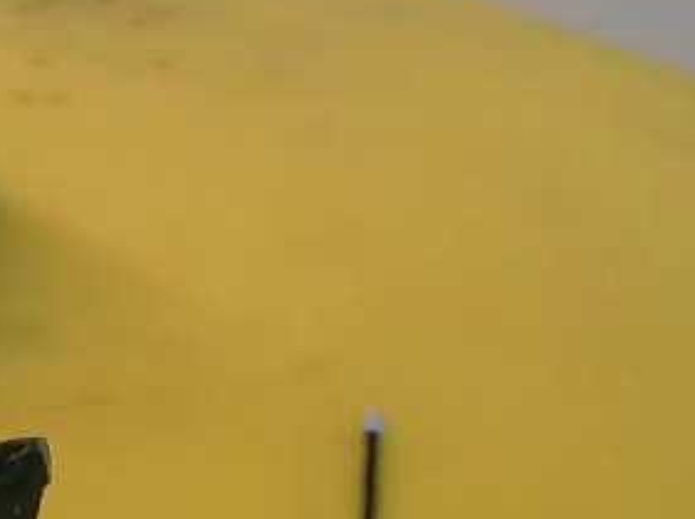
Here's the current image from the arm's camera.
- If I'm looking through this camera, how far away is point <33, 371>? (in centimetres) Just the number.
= 21.6
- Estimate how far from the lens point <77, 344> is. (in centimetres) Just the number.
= 22.4
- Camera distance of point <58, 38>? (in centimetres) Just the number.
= 33.0
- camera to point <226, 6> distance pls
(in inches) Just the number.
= 14.2
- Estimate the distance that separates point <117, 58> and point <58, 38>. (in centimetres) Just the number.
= 2.4
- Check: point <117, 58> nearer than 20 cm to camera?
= no
